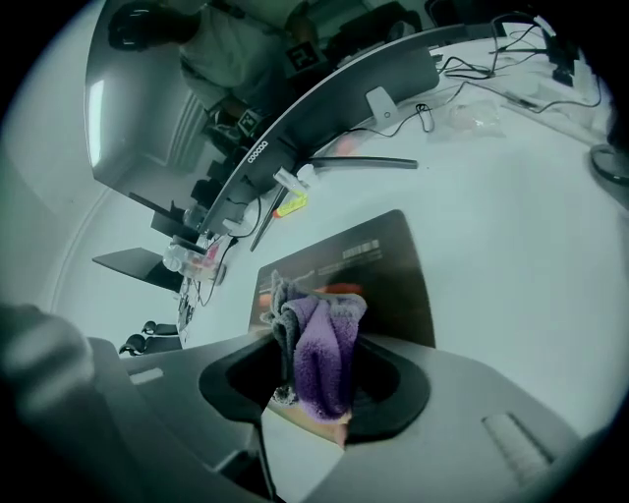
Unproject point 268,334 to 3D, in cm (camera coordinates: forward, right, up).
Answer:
(8.8, -2.9, -5.3)

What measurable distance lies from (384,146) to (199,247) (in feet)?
3.442

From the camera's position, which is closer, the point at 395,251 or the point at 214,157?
the point at 395,251

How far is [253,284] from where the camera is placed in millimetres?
262

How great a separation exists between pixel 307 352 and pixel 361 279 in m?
0.076

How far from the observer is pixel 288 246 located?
0.229 meters

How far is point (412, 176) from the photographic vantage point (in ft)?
0.420

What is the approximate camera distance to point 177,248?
32.6 centimetres

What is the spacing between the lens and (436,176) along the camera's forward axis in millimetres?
109

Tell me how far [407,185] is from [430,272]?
3.65 inches

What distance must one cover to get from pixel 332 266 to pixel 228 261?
407mm

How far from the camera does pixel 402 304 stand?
0.095 meters

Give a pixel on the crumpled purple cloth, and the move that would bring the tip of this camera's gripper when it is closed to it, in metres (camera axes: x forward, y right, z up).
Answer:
[323,338], offset (-0.031, 0.012, 0.006)

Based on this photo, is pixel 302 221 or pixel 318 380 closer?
pixel 318 380

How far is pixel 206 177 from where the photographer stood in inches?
8.55

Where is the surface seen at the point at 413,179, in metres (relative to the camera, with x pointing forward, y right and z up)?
(0.126, 0.102, 0.076)

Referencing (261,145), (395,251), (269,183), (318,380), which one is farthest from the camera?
(269,183)

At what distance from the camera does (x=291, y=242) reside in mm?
227
